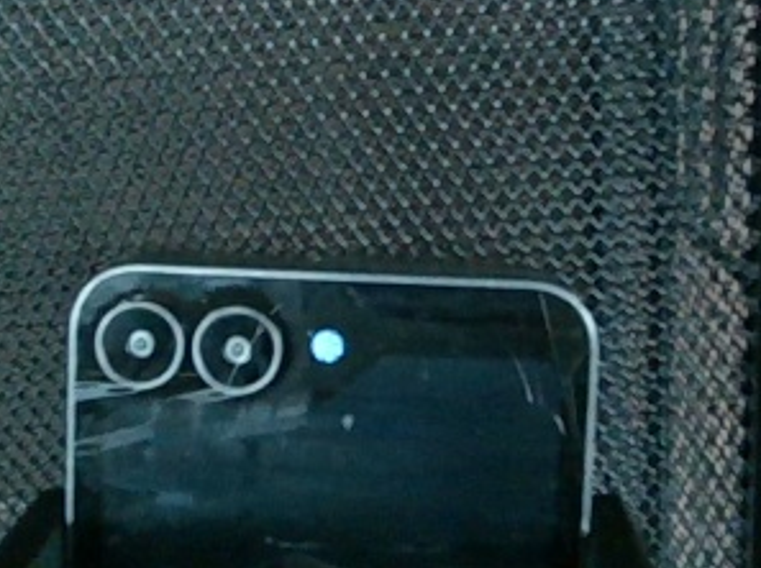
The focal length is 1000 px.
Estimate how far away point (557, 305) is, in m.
0.14
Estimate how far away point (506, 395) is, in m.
0.14
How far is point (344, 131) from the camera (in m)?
0.28
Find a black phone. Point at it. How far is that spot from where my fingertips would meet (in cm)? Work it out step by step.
Where the fingertips would meet: at (338, 533), depth ~ 16.4 cm
Black phone: at (331, 469), depth ~ 13.7 cm
Forward = object depth - fingertip depth = 13.7 - 16.4 = -2.7 cm
Right of the fingertips ~ 0.1 cm
Down from the fingertips ~ -1.9 cm
Total distance = sqrt(forward**2 + right**2 + down**2) = sqrt((-2.7)**2 + 0.1**2 + (-1.9)**2) = 3.3 cm
